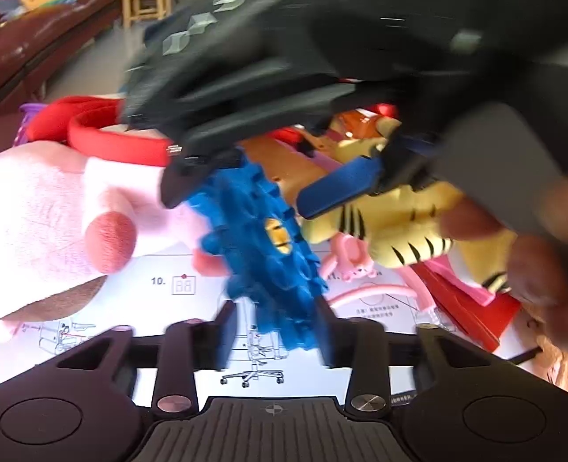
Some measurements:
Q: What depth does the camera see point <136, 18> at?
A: Looks like 196.9cm.
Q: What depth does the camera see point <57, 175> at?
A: Looks like 13.3cm.
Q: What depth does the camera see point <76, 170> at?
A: Looks like 13.8cm.
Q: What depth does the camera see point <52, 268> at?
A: Looks like 12.4cm.
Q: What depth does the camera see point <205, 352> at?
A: Looks like 9.3cm.
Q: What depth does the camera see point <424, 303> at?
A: Looks like 23.8cm.
